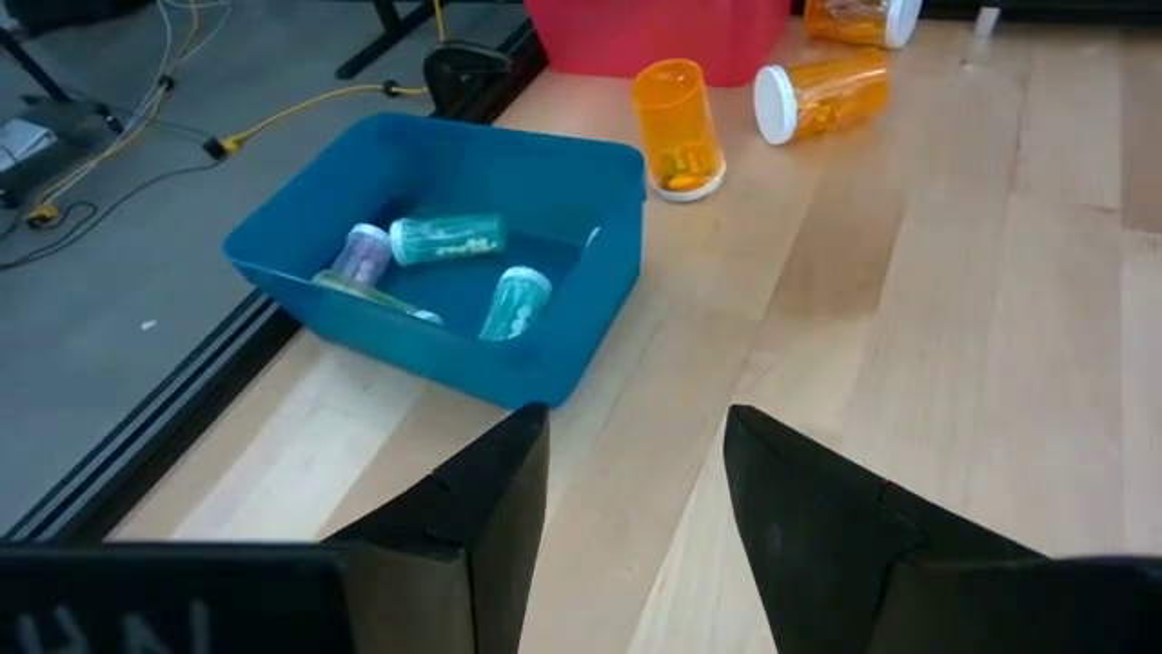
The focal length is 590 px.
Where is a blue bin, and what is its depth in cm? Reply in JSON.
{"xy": [409, 166], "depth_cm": 36.1}
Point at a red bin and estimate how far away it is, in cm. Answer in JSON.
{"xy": [607, 37], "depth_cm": 42.8}
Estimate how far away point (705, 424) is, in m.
0.257
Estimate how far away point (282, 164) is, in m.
2.263
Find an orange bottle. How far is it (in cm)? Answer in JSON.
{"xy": [817, 97], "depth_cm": 34.4}
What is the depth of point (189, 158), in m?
2.434
